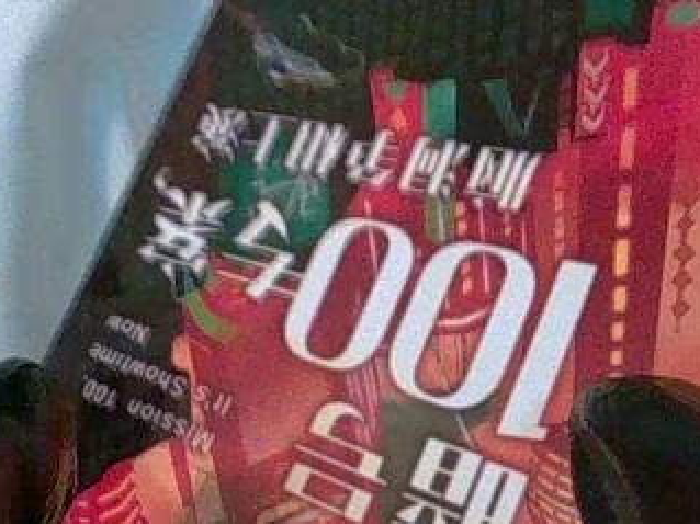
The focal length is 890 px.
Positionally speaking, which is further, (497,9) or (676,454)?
(497,9)

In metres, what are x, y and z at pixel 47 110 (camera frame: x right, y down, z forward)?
(-0.062, -0.031, 0.178)

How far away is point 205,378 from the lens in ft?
0.449

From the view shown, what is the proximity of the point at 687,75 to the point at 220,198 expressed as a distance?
7.1 cm

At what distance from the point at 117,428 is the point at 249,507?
2.7 cm

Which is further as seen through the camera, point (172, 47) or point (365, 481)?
point (172, 47)

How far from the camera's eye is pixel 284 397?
0.430 ft

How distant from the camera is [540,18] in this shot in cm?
13.6

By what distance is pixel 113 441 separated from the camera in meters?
0.139

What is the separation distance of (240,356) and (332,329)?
0.61 inches

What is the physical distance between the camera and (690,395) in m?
0.093

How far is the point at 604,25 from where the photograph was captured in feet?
0.432

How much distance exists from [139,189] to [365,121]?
0.042 metres

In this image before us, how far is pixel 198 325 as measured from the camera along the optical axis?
0.140 m

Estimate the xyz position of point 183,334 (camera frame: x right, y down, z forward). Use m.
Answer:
(-0.027, 0.012, 0.141)

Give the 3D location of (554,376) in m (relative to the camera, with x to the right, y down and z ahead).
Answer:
(0.026, 0.015, 0.120)

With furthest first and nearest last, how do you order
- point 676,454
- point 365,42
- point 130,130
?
point 130,130
point 365,42
point 676,454

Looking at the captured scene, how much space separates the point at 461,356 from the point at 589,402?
1.02 inches

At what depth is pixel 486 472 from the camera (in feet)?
0.387

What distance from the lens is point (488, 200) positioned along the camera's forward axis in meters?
0.130

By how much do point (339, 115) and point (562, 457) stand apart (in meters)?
0.063

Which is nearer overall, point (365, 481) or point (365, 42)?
point (365, 481)

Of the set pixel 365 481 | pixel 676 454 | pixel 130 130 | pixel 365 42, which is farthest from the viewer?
pixel 130 130
